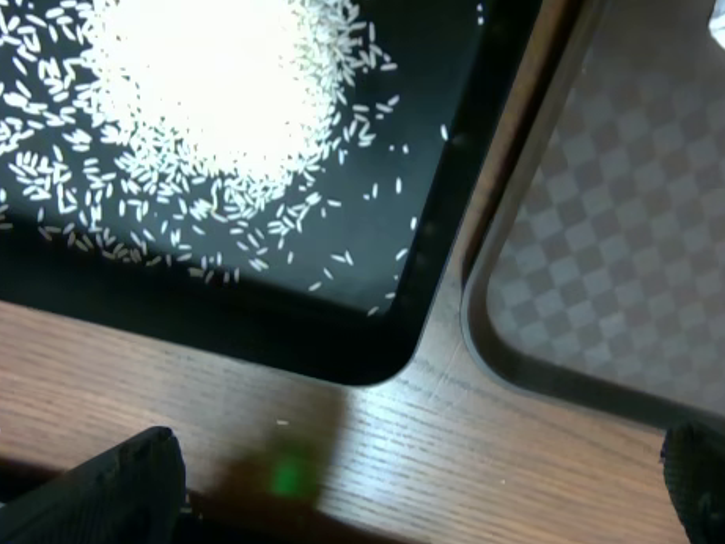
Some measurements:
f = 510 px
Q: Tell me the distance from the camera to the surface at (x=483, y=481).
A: 27.4 centimeters.
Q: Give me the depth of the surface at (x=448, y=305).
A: 23.9 centimeters.
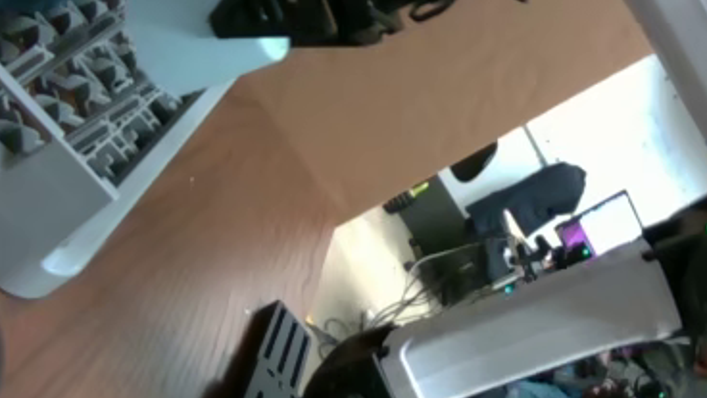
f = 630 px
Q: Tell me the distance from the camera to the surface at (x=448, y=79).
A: 90.8 centimeters.
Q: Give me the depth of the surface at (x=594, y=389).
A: 168.2 centimeters.
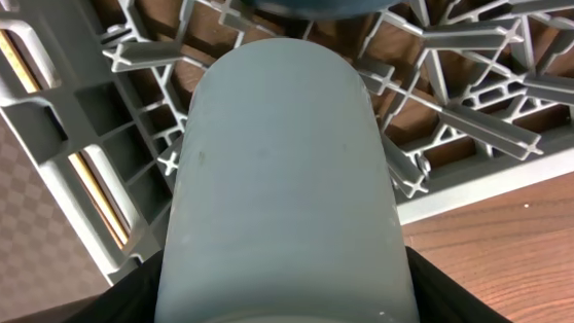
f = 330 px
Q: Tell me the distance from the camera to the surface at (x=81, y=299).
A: 29.8 centimeters.
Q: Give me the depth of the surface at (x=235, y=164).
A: 7.5 centimeters.
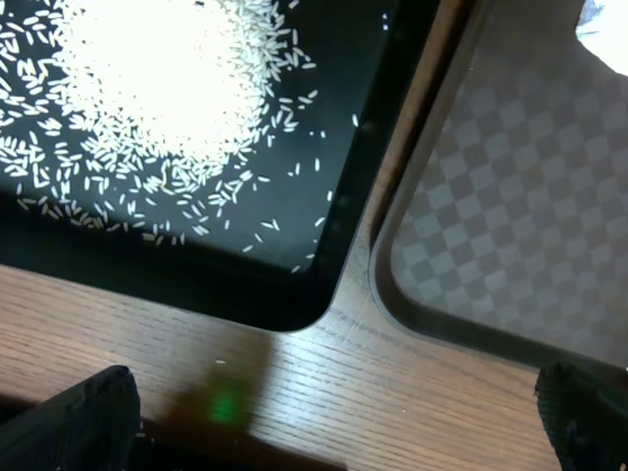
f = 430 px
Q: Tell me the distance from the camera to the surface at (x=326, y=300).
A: 21.4 centimeters.
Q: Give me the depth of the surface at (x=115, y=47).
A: 20.2 centimeters.
